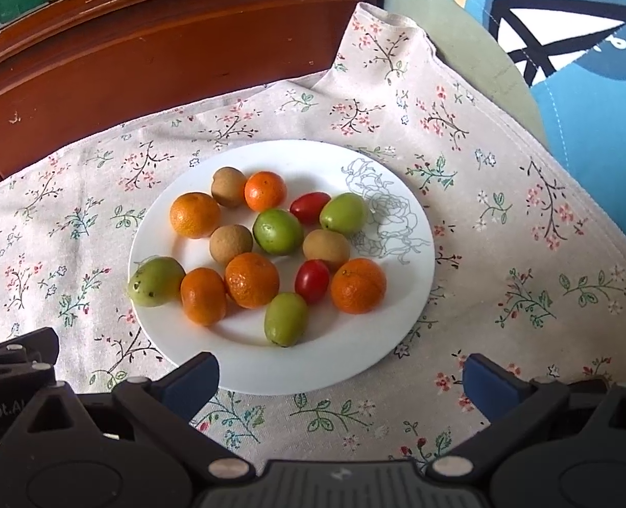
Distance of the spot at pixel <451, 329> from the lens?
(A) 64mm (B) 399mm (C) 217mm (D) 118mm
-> (C)
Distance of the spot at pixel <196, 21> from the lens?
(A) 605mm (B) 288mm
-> (B)
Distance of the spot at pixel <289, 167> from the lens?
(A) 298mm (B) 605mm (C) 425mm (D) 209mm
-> (A)
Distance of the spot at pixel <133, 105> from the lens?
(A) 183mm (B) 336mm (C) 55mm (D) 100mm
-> (B)
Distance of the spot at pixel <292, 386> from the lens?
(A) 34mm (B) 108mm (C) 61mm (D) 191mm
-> (D)
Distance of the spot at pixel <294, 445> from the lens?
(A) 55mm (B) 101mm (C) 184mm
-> (C)
